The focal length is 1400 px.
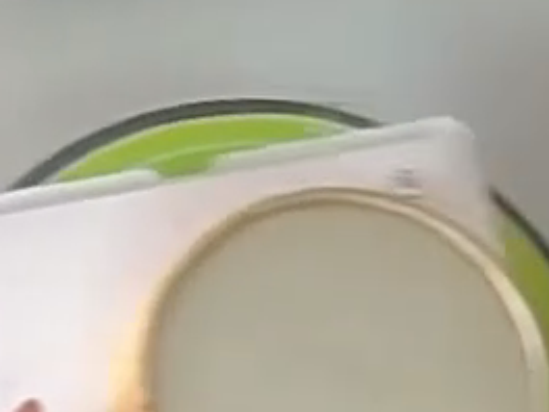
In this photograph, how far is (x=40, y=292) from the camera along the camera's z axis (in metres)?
0.530

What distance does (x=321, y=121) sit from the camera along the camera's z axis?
614 mm

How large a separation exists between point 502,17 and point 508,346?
1.002ft

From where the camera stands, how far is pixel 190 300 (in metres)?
0.474

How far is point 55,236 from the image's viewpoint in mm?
535

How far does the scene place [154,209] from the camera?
1.789 ft

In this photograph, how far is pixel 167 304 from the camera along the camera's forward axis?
476 millimetres

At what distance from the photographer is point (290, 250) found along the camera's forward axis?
1.572 feet

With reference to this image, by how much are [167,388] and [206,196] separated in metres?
0.112

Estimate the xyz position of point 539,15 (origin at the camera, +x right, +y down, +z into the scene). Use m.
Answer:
(0.133, -0.096, 0.752)

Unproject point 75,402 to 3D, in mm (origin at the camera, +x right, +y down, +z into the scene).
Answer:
(-75, 74, 522)

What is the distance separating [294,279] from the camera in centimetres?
47.4

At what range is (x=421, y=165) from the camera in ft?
1.945

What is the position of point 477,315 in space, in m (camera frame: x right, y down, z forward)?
(0.067, 0.037, 0.480)
